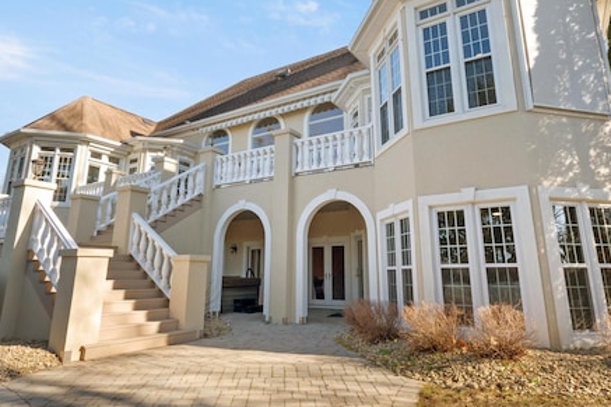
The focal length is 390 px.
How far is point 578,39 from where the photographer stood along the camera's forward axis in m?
7.69

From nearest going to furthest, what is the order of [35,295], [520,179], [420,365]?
1. [420,365]
2. [520,179]
3. [35,295]

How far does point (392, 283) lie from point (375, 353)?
243 cm

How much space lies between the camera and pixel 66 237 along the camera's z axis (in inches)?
305

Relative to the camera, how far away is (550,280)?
6.75 meters

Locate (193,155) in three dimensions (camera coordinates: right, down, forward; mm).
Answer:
(-5659, -2495, 19767)

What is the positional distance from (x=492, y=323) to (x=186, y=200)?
30.2ft

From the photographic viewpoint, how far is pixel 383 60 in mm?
9923

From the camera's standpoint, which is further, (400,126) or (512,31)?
(400,126)

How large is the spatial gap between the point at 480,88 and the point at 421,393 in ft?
18.9

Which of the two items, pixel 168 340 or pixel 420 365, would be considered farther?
pixel 168 340

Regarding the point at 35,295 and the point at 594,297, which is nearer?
the point at 594,297

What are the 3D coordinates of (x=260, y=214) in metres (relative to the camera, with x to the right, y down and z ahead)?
(-1.31, 0.28, 11.65)

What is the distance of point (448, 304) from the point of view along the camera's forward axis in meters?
7.49

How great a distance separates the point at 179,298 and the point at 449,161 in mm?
6285

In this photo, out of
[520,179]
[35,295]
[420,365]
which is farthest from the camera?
[35,295]

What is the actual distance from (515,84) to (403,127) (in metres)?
2.34

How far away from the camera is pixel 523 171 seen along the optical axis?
703 cm

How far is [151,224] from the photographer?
11.6 meters

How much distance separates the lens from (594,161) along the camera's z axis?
7324 millimetres

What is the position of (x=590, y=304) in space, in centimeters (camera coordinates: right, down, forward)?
(496, 171, 687)

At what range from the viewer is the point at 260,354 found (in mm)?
7034

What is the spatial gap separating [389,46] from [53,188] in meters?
8.88
